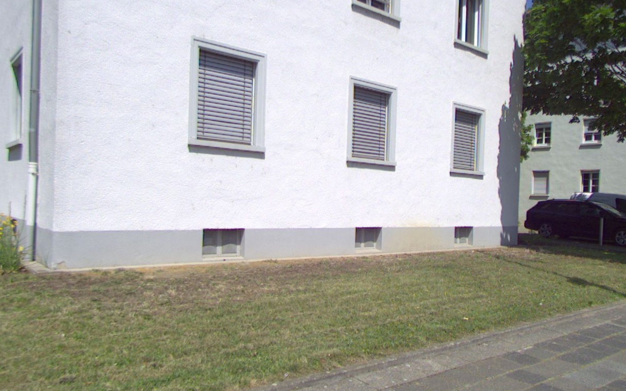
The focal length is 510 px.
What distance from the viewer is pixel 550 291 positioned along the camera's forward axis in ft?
24.9

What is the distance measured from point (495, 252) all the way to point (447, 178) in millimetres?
2011

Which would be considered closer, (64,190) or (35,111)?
(64,190)

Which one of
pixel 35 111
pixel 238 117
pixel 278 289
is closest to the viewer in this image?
pixel 278 289

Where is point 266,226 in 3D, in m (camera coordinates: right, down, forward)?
(-0.81, 0.52, 9.07)

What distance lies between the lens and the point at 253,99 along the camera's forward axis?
29.6 ft

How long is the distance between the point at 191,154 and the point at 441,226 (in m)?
6.51

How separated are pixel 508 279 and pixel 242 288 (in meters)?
4.47

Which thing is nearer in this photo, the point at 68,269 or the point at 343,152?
the point at 68,269

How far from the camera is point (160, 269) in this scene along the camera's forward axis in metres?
7.26

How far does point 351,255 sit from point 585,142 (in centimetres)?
2570

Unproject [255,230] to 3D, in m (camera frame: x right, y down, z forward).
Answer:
(-1.00, 0.59, 8.93)

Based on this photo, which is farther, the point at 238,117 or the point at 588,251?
the point at 588,251

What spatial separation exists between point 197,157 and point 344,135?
3168 mm

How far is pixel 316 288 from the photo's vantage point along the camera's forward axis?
21.6 ft

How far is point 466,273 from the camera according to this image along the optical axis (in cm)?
862

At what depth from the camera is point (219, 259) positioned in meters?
8.53

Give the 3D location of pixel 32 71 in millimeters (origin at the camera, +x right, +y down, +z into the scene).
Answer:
(-4095, -1738, 7669)

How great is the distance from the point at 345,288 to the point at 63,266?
3824 mm

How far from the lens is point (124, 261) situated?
24.7ft

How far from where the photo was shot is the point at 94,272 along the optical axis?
22.5 ft

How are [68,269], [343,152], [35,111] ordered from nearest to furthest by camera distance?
1. [68,269]
2. [35,111]
3. [343,152]

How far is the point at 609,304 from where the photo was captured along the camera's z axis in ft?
23.0
